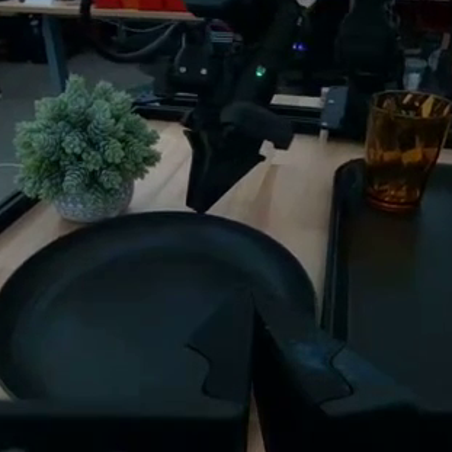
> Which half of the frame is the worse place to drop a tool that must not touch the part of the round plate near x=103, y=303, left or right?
left
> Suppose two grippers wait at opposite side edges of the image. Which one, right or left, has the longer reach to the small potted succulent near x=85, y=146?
right
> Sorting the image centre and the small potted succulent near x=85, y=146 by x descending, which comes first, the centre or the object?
the centre
